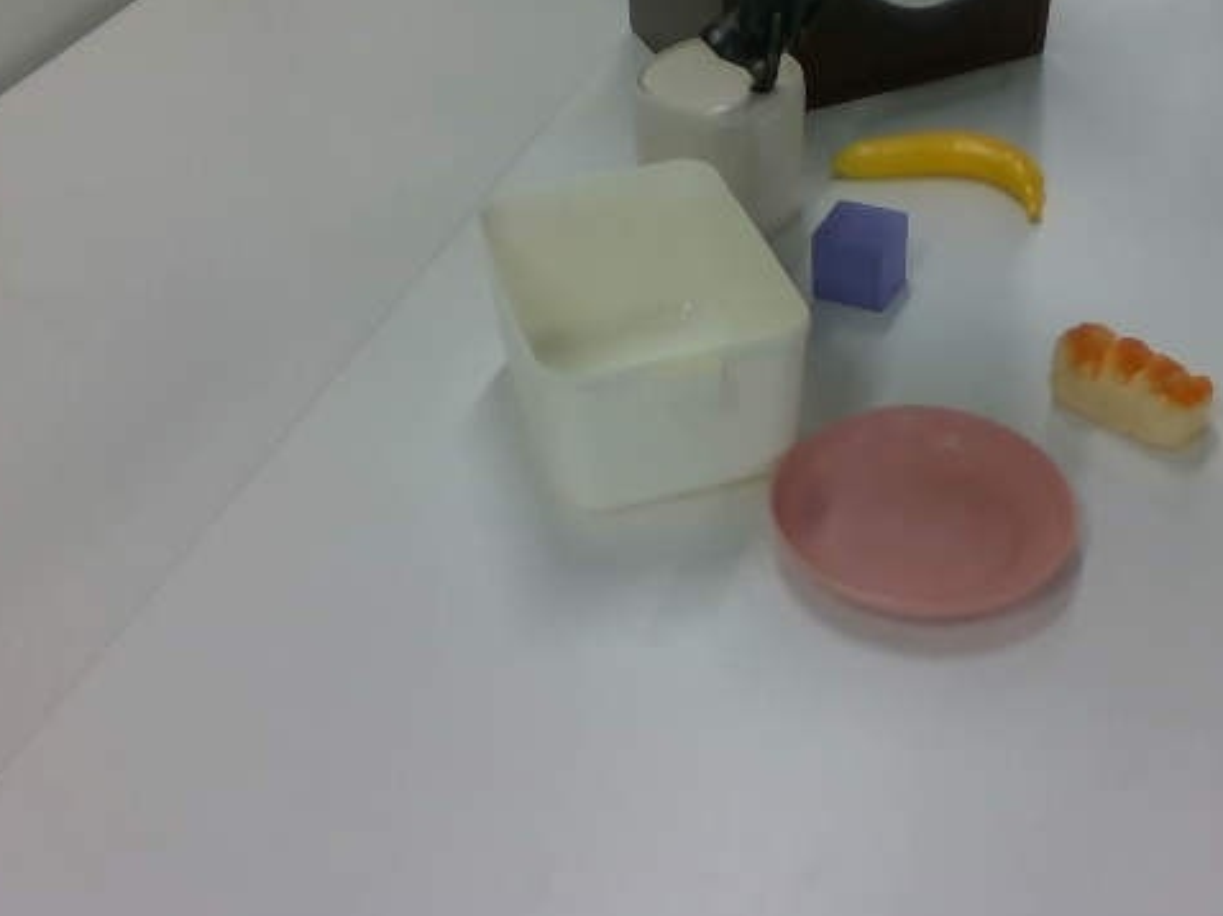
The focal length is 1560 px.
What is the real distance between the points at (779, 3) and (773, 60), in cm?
11.0
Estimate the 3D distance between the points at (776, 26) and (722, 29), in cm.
4.5
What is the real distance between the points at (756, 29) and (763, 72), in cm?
7.3
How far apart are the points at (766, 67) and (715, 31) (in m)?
0.08
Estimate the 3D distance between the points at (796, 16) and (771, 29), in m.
0.03
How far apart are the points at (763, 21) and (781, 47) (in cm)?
5.3
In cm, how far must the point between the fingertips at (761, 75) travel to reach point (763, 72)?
2.0
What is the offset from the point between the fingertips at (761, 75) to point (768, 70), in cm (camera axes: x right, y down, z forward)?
0.4, 0.0, -2.3
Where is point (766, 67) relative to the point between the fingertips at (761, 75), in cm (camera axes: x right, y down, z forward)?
0.1, -0.1, -2.8
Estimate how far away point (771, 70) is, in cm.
125.8
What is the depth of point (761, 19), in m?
1.18
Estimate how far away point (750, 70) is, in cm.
125.3
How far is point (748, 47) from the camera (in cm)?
121.8
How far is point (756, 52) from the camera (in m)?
1.22
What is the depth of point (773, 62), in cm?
124.7
